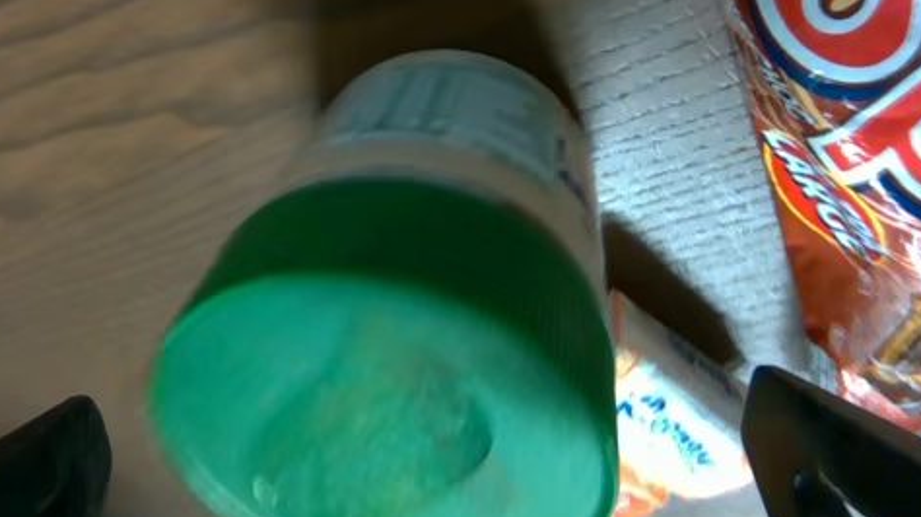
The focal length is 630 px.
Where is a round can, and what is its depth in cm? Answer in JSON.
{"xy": [381, 391], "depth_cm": 7.9}
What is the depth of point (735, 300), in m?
0.16
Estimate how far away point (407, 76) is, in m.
0.12
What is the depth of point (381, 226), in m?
0.08
